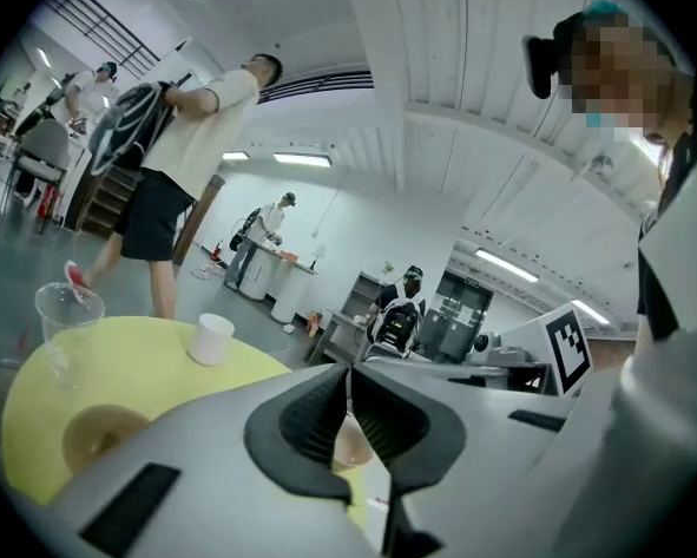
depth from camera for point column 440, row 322 416 cm
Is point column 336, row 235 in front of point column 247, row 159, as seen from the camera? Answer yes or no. Yes
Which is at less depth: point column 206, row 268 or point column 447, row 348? Point column 206, row 268
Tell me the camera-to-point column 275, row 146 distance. 276 cm
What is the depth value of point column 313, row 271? 205 cm
